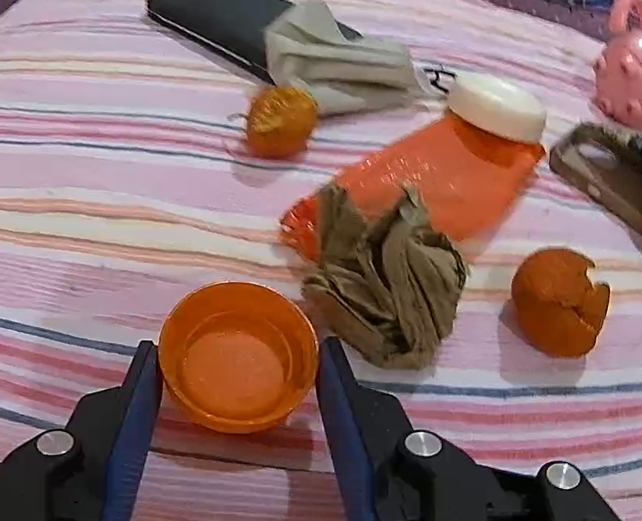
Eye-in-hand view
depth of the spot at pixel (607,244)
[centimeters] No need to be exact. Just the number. 21
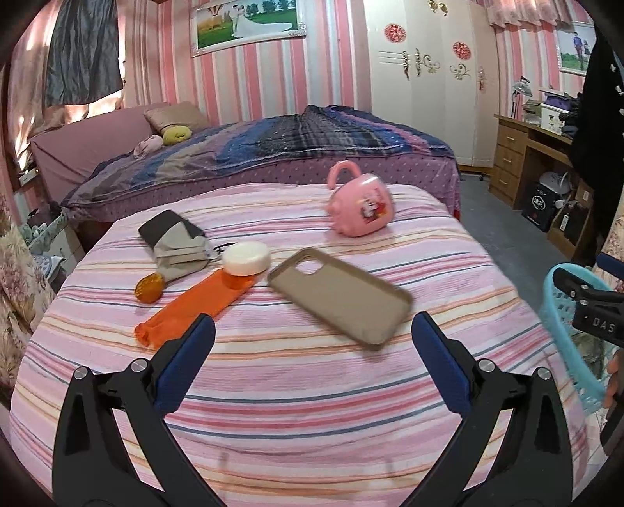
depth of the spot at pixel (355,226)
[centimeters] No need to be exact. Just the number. 30
